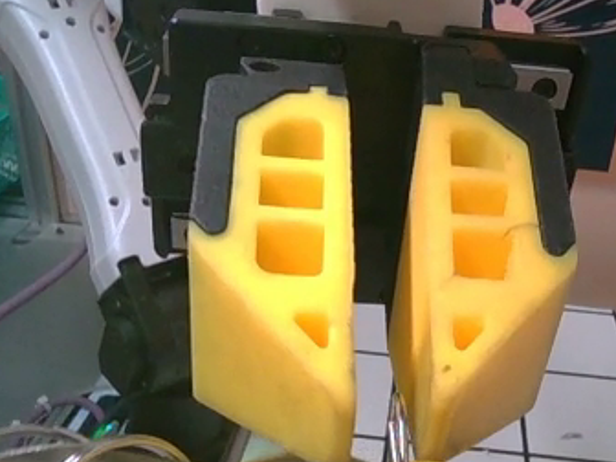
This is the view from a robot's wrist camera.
How much extra distance from the camera does the spot at pixel 127,136 have compared with the spot at pixel 248,365 (mm)? A rough figure will do.
337 mm.
How far is the spot at pixel 600,213 to the spot at pixel 127,136 (mm)? A rough figure will do.
476 mm.
Find the depth of the spot at pixel 250,147. In mm, please. A rough figure will do.
125 mm.
is the spot at pixel 600,213 further away than 2000 mm from cam
Return a boolean.
False
Quick one: depth of the spot at pixel 369,367 (mm)? A rough figure will do.
589 mm.
Based on this photo, what's the distance between the spot at pixel 369,367 and the spot at pixel 248,365 (mm)? A rough figure will do.
492 mm.
